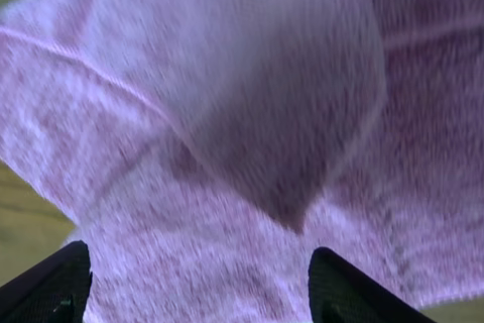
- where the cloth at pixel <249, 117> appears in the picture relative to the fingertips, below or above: Above
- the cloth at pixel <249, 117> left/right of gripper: Right
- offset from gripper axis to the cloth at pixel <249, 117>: Right 2.0 cm, up 2.8 cm
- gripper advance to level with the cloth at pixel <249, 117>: 5.5 cm
